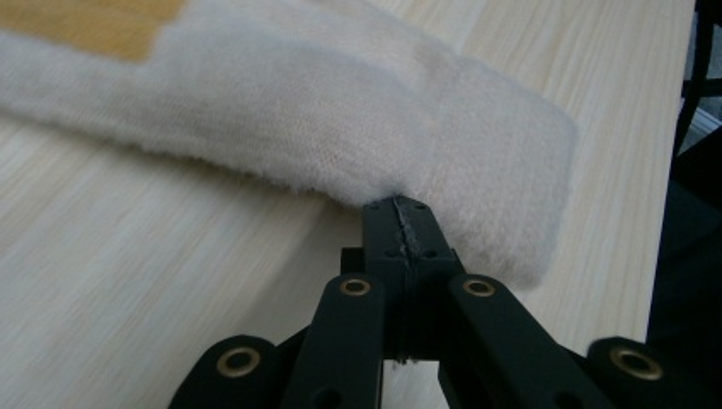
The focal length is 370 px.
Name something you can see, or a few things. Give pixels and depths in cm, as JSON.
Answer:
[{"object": "cream glove", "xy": [358, 111], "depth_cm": 12.0}]

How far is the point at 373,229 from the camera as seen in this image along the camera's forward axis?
0.088 m

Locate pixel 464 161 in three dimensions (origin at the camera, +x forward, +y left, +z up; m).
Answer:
(0.132, -0.037, 0.016)

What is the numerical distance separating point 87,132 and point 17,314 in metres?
0.053

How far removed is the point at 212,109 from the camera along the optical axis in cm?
11.4

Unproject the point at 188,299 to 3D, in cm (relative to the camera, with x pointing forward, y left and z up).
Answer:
(10.3, 4.9, -2.6)

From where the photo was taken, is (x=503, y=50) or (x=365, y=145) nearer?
(x=365, y=145)

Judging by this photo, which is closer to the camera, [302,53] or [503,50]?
[302,53]

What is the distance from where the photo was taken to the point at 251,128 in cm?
11.3

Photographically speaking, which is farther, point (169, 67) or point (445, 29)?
point (445, 29)

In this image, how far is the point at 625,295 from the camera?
0.137m

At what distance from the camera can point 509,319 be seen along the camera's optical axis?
61 mm

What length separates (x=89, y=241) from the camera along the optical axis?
0.335ft

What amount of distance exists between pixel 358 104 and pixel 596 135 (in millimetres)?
111

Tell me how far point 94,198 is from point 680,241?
12.74 inches

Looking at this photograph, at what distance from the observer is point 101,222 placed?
10.4cm

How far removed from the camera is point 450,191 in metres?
0.112

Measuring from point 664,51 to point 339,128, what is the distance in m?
0.188
